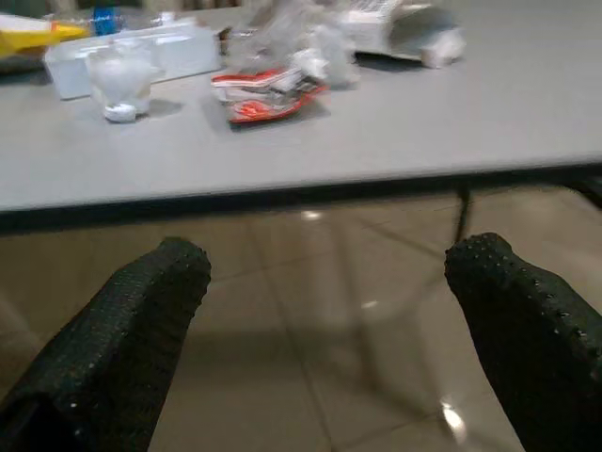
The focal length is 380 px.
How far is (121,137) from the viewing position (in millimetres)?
249

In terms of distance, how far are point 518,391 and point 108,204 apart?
0.622 feet

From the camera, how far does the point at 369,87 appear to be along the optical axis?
0.290 metres

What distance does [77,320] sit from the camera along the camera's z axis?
6.5 cm

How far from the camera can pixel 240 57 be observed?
32.8 centimetres

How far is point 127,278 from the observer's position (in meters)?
0.075

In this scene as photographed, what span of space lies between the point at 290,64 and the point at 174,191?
0.516 ft

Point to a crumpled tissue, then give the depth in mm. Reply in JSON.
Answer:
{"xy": [119, 77], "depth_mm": 282}

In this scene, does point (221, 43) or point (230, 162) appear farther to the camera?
point (221, 43)

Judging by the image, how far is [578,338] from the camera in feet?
0.200

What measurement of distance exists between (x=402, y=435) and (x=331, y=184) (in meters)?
0.752

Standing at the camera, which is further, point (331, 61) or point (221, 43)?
point (221, 43)

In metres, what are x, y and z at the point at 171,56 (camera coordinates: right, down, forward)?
(-0.116, -0.148, 0.340)

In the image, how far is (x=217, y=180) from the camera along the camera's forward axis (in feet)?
0.648

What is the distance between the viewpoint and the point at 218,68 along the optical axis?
355 millimetres

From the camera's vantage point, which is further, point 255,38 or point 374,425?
point 374,425

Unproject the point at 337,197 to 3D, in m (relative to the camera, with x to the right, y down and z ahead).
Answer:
(0.018, -0.014, 0.200)

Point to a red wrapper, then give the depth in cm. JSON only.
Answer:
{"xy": [268, 93], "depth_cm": 26.4}

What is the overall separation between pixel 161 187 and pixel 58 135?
121 millimetres
